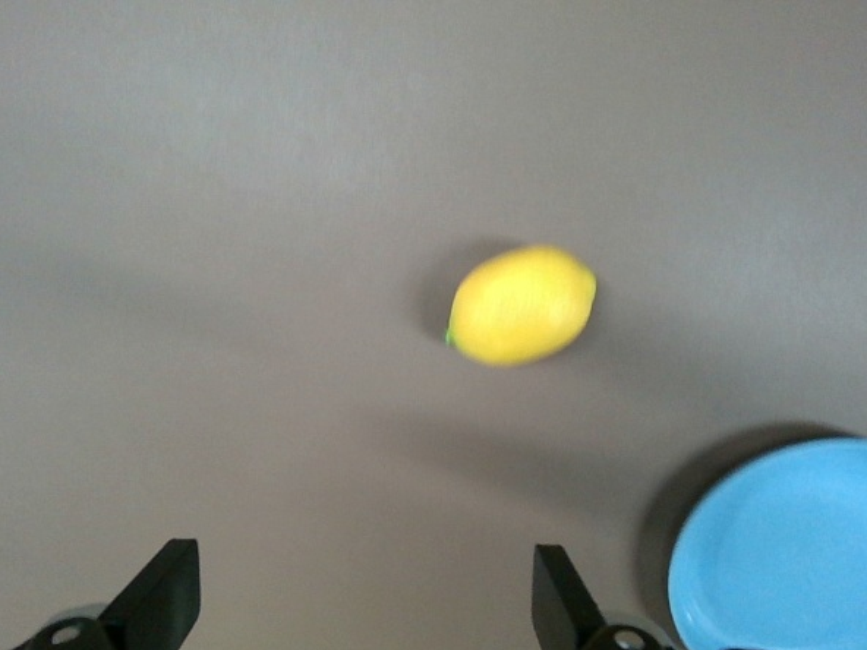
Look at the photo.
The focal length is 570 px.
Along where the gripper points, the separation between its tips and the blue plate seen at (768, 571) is 22.2 cm.
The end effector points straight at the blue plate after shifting 26.6 cm right and 10.8 cm down.
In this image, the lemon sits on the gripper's right.
